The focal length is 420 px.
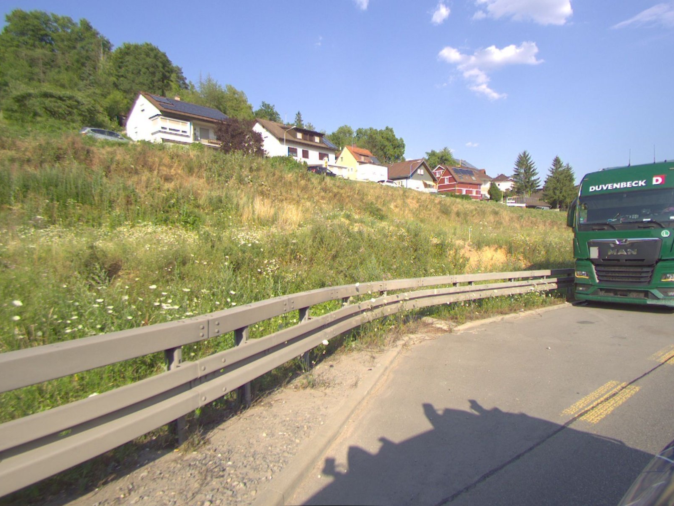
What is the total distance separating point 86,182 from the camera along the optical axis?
1758cm

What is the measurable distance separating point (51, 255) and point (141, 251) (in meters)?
1.55

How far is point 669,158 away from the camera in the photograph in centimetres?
1029

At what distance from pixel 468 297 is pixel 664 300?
486cm

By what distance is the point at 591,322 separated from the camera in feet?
28.4

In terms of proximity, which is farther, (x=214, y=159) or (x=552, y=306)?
(x=214, y=159)

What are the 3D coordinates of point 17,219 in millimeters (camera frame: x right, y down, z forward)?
(-11290, -1157, 14703)

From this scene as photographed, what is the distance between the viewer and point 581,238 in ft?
37.1

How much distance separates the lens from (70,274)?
22.4 feet

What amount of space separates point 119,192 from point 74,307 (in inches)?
540

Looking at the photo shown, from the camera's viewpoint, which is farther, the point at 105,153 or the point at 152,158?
the point at 152,158

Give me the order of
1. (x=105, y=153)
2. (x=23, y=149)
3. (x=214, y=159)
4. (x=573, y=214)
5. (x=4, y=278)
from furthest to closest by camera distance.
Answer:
(x=214, y=159) > (x=105, y=153) > (x=23, y=149) > (x=573, y=214) > (x=4, y=278)

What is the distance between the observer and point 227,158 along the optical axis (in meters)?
28.0

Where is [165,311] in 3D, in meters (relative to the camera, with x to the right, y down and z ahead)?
(-2.53, 0.83, 6.18)

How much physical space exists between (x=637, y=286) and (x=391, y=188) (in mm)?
39295

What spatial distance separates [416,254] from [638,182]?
6486 millimetres

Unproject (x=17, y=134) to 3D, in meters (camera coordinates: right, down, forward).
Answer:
(-14.94, -5.35, 19.43)

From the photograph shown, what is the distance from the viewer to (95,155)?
21.4m

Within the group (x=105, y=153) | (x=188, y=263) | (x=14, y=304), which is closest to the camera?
(x=14, y=304)

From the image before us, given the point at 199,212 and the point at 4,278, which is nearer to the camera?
the point at 4,278

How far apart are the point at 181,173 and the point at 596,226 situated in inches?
821

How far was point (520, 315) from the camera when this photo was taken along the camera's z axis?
955 centimetres

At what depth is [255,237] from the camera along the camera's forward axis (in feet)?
36.0
